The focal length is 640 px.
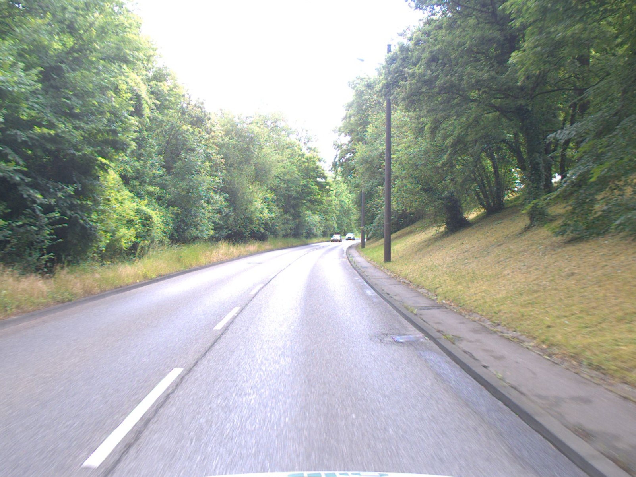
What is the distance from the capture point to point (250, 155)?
44.2m

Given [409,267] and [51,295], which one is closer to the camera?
[51,295]

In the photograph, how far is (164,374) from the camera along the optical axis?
6.91 metres

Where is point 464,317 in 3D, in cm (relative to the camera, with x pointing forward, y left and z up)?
(1125, -255, -130)

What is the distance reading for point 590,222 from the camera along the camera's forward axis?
49.8 feet

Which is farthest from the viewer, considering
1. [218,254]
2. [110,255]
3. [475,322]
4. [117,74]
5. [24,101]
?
[218,254]

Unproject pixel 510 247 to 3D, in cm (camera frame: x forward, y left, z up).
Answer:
(1798, -535, -22)

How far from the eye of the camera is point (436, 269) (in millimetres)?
19891

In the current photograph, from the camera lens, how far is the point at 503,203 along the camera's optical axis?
33.7 metres

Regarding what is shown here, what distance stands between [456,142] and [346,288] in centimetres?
1323

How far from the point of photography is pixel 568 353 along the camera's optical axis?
302 inches

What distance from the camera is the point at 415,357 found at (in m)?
8.22

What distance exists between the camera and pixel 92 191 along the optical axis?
52.5 feet

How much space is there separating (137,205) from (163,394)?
18386mm

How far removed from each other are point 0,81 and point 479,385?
884 centimetres

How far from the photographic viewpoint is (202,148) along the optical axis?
29.5m

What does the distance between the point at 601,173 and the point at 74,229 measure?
12.4 metres

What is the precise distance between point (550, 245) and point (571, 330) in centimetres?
731

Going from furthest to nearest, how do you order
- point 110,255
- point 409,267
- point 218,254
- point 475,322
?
point 218,254 → point 409,267 → point 110,255 → point 475,322

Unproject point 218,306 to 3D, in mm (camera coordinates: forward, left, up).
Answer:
(13620, 2109, -1379)

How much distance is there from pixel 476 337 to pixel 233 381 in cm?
387

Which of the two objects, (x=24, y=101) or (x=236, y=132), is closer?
(x=24, y=101)
